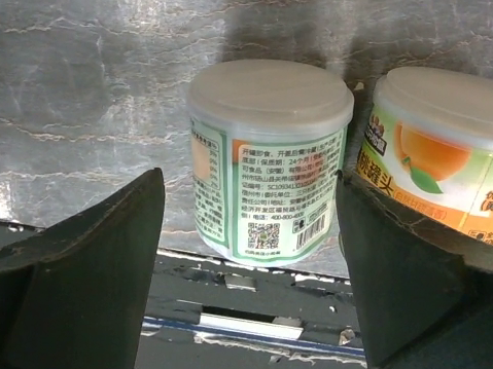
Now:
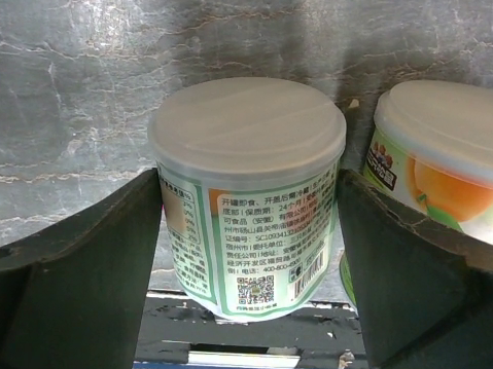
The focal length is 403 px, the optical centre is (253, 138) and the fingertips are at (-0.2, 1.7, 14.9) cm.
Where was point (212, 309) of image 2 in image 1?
[224, 255]
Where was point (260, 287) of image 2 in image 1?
[267, 233]
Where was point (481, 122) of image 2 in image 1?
[463, 98]
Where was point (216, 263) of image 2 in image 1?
[232, 208]
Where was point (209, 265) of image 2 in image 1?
[226, 210]
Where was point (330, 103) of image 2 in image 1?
[340, 82]
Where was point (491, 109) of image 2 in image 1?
[477, 90]
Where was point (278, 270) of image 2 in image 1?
[284, 220]
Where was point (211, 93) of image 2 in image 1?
[235, 68]
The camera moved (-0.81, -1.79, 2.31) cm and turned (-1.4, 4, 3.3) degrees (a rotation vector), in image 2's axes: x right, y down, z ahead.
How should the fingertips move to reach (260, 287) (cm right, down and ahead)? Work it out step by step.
In image 1: (267, 233)
Lens distortion: small
With the camera's turn undone = (267, 233) rotated by (1.4, -4, -3.3) degrees = (244, 222)
Parallax in y = 222 - 287 = -65 px
Pixels from centre = 222 - 138 = 84 px
Depth = (focal length × move down - pixels from centre × move ahead) / parallax = (403 × (-1.79) - 84 × 2.31) / (-65) = (-721.37 - 194.04) / (-65) = -915.41 / (-65) = 14.1 cm
Right of the camera = (x - centre x) × depth / focal length = (260 - 253) × 14.1 / 403 = 0.2 cm
Down from the camera = (y - centre y) × depth / focal length = (287 - 138) × 14.1 / 403 = 5.2 cm
From the fingertips = (right, down, depth) - fingertips = (0.2, 5.2, 14.1) - (-0.2, 1.7, 14.9) = (0.4, 3.5, -0.8) cm
Would closing now pinch that exact spot? maybe
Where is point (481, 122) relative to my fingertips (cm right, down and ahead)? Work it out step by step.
In image 1: (463, 98)
Lens distortion: small
With the camera's turn undone = (463, 98) rotated by (1.4, -4, -3.3) degrees = (426, 79)
Parallax in x = 426 - 481 = -55 px
Pixels from centre = 426 - 253 = 173 px
Depth = (focal length × move right - pixels from centre × move ahead) / parallax = (403 × (-0.81) - 173 × 2.31) / (-55) = (-326.43 - 399.63) / (-55) = -726.06 / (-55) = 13.2 cm
Right of the camera = (x - centre x) × depth / focal length = (481 - 253) × 13.2 / 403 = 7.5 cm
Down from the camera = (y - centre y) × depth / focal length = (122 - 138) × 13.2 / 403 = -0.5 cm
From the fingertips = (right, down, depth) - fingertips = (7.5, -0.5, 13.2) - (-0.2, 1.7, 14.9) = (7.7, -2.2, -1.7) cm
Would closing now pinch that exact spot? no
